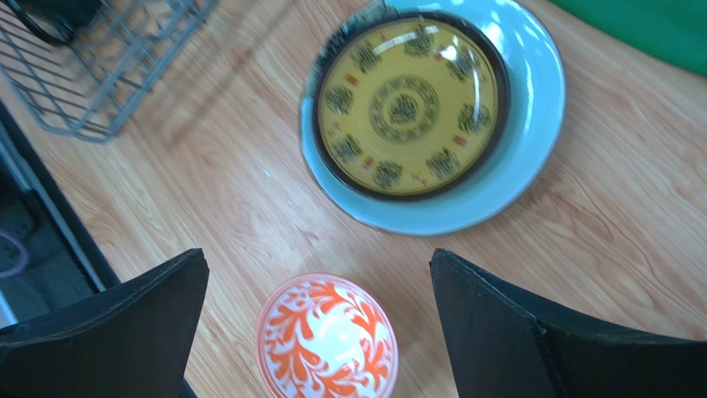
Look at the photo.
- Is the small yellow-and-dark plate at x=408, y=103 farther than 20 in from the gripper's fingertips by straight-line distance? Yes or no?
= no
- Would the fingertips undershoot the pale green plate at x=530, y=134 if the gripper advanced 8.2 in? Yes or no?
= no
- Consider the pale green plate at x=530, y=134. Is the small yellow-and-dark plate at x=408, y=103 to its right or its left in the image?
= left
- In this wrist-camera shot, is the pale green plate at x=530, y=134 to the right or the left of the red-and-white bowl at x=326, y=349?
= right
- With the pale green plate at x=530, y=134 as the fixed target, is the red-and-white bowl at x=326, y=349 moved down or up in the image?
= up
